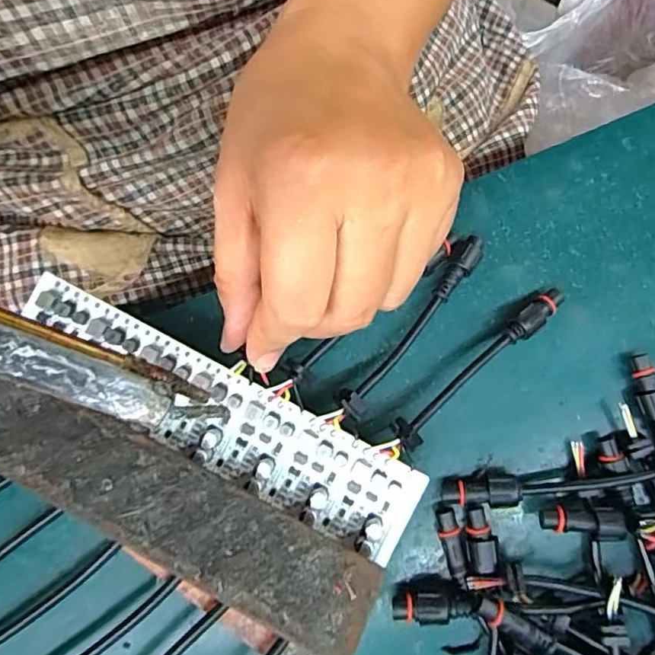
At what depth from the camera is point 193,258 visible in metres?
0.339

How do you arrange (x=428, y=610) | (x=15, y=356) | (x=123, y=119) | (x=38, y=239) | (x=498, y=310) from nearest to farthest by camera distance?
1. (x=15, y=356)
2. (x=428, y=610)
3. (x=498, y=310)
4. (x=123, y=119)
5. (x=38, y=239)

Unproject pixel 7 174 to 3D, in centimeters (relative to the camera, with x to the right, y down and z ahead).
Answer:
(-16.1, -8.0, 27.6)

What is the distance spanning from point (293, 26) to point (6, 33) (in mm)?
112

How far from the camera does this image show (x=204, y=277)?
33.9 cm

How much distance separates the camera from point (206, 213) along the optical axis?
0.316 metres

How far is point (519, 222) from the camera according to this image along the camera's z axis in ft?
0.757

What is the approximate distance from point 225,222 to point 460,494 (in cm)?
14.3

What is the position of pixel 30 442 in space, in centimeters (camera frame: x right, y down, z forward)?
(-10.0, 3.8, 19.5)

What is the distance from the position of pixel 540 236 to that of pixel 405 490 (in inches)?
5.07

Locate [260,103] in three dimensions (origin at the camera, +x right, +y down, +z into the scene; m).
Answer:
(-0.020, -0.071, 0.159)

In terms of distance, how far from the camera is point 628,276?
0.739 feet

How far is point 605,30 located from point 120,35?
0.588 meters

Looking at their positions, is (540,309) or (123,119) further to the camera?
(123,119)

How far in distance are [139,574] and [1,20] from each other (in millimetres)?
225

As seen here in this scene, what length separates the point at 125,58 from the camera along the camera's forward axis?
24.0cm

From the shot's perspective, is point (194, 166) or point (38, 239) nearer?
point (194, 166)

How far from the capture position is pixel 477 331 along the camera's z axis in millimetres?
232

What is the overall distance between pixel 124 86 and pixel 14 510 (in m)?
0.190

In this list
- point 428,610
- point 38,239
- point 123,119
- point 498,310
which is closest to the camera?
point 428,610

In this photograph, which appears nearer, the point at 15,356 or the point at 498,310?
the point at 15,356

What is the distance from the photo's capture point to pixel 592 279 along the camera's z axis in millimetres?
226

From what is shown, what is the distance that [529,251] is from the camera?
23.0cm
